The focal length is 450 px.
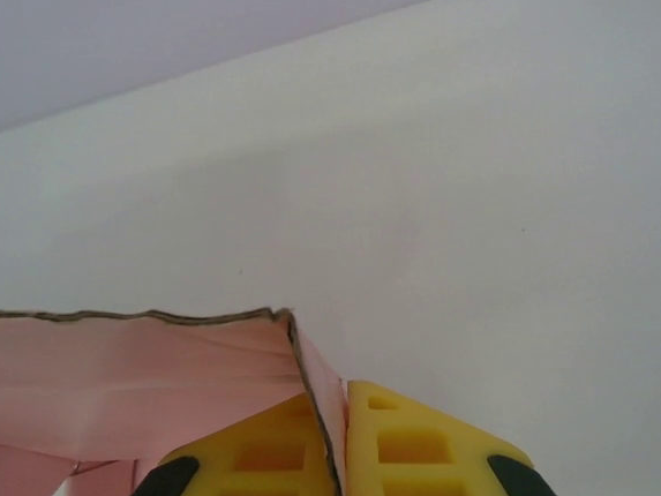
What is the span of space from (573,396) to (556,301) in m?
0.047

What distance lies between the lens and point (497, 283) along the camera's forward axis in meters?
0.245

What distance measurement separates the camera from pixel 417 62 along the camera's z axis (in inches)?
13.24

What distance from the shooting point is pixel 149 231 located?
13.29 inches

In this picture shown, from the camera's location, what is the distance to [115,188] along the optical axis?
370mm

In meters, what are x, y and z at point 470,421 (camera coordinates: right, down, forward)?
(0.068, 0.085, 0.219)

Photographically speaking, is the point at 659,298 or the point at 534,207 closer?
the point at 659,298

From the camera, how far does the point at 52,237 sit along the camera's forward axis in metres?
0.366

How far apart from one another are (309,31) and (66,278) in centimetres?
27.9

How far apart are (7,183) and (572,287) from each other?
46.9 centimetres

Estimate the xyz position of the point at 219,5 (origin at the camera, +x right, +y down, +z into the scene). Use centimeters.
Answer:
(-8.8, -19.3, 35.3)

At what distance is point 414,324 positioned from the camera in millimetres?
249

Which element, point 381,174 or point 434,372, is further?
point 381,174

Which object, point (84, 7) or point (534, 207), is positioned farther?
point (84, 7)

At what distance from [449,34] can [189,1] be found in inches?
8.05

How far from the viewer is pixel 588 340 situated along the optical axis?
21.9 centimetres

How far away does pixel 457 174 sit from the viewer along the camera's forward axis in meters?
0.283

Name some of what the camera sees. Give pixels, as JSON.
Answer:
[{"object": "paper box", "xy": [142, 366]}]
